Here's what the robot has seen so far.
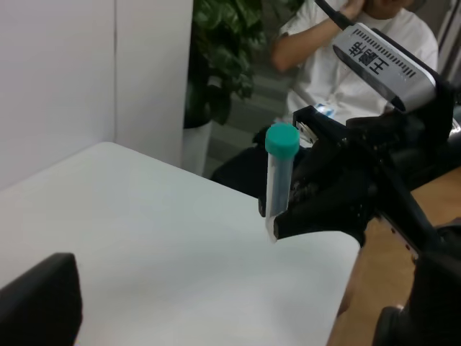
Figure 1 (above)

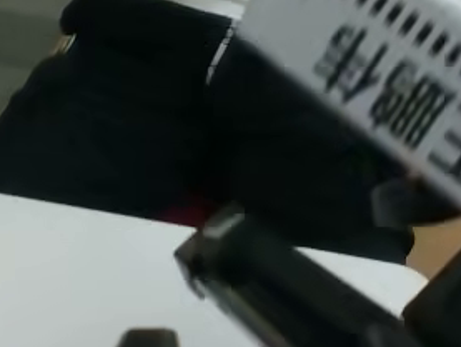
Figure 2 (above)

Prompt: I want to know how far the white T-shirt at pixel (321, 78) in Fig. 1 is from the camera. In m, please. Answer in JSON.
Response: {"result_m": 1.175}

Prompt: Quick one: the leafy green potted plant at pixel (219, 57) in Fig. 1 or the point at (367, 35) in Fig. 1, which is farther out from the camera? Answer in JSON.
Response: {"result": "leafy green potted plant at pixel (219, 57) in Fig. 1"}

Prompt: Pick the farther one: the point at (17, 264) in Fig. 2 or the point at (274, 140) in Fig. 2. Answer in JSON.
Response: {"result": "point at (274, 140) in Fig. 2"}

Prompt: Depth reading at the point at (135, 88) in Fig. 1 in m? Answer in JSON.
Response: {"result_m": 0.922}

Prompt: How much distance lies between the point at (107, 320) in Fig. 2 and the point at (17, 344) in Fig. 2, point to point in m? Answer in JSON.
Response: {"result_m": 0.052}

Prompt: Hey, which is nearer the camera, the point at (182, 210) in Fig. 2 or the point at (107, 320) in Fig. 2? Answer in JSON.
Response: {"result": "point at (107, 320) in Fig. 2"}

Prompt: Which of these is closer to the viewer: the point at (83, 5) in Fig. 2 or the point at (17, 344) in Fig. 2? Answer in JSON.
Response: {"result": "point at (17, 344) in Fig. 2"}

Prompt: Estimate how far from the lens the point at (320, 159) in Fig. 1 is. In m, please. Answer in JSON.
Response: {"result_m": 0.351}

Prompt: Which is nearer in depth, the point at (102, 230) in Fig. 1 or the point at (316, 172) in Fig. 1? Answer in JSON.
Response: {"result": "point at (316, 172) in Fig. 1"}

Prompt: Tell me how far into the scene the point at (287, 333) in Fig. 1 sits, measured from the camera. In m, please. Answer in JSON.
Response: {"result_m": 0.566}

